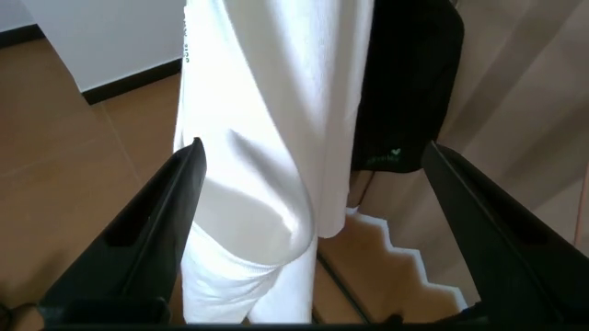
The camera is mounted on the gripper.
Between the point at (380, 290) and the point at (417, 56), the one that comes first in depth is the point at (417, 56).
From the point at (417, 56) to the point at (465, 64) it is 33 centimeters.
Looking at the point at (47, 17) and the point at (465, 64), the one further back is the point at (47, 17).
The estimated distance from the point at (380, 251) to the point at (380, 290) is 16 centimeters.
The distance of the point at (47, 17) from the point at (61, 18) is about 5 centimeters.
